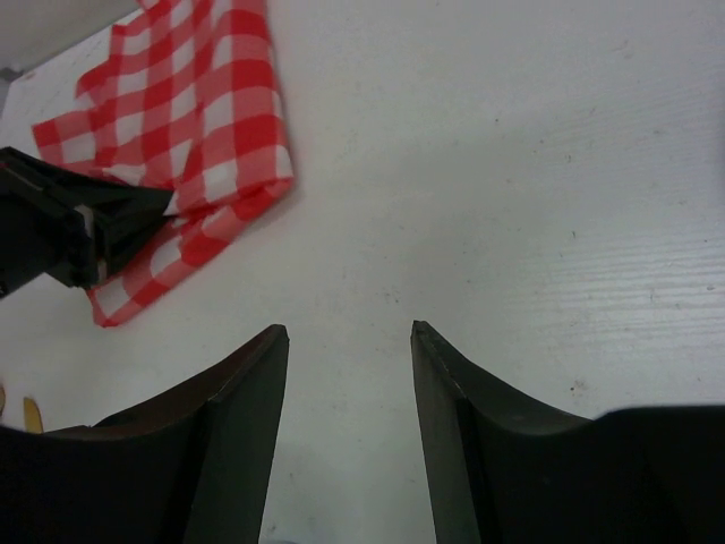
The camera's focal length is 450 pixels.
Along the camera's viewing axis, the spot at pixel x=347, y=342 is 27.4 cm out.
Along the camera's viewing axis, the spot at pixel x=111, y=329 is 39.2 cm out.
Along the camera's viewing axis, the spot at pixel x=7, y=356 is 46.6 cm out.
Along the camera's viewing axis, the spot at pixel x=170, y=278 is 35.9 cm out.
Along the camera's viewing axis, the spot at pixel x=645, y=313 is 20.7 cm out.
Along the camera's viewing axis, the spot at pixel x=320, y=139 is 32.5 cm out.
